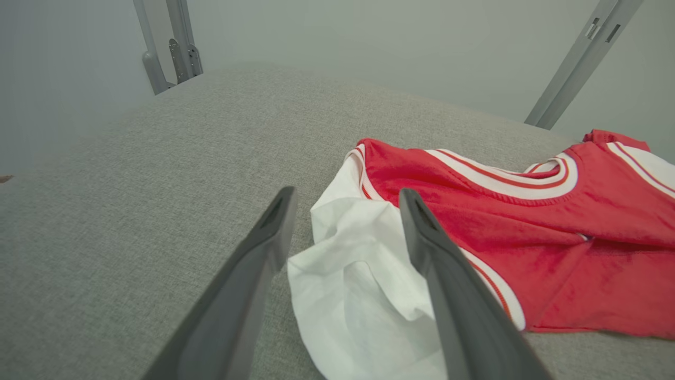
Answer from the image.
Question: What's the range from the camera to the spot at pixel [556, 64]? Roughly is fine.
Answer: Somewhere near 551 millimeters.

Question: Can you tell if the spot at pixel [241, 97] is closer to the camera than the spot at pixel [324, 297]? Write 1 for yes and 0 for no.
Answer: 0

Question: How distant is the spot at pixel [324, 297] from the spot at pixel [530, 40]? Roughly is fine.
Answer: Approximately 694 millimeters.

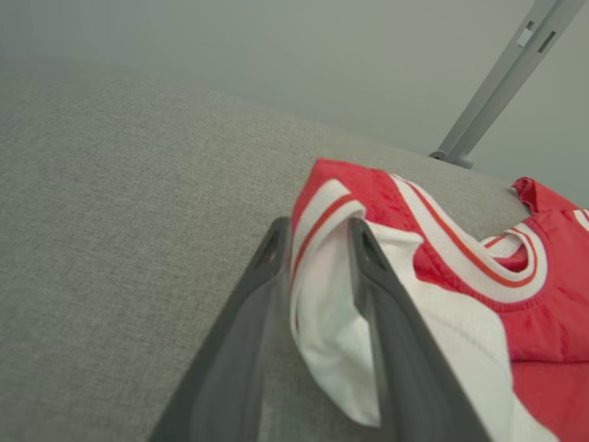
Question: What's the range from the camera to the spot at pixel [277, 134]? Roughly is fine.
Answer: Somewhere near 276 millimeters.

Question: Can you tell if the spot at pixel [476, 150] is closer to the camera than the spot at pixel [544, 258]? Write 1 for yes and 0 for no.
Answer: 0

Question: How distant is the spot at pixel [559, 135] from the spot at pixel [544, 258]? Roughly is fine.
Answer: Approximately 574 millimeters.

